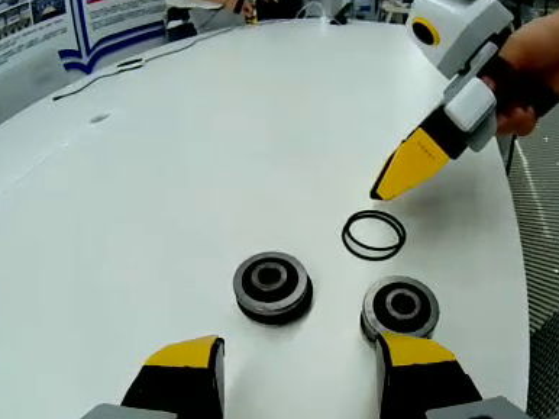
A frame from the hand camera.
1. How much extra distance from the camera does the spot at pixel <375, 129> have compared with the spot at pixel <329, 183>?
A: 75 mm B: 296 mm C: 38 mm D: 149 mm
A: 75 mm
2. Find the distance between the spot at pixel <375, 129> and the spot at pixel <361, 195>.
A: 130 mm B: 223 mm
A: 130 mm
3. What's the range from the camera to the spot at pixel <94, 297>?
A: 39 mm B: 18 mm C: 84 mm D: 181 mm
D: 181 mm
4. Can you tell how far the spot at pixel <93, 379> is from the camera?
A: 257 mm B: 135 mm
B: 135 mm
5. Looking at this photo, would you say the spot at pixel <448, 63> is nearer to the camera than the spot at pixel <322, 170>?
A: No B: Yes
B: Yes
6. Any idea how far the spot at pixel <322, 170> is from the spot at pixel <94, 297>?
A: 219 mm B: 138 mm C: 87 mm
A: 219 mm
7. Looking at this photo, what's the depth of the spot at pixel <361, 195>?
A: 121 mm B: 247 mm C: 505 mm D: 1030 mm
B: 247 mm
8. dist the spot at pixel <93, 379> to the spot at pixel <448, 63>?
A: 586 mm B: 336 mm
B: 336 mm
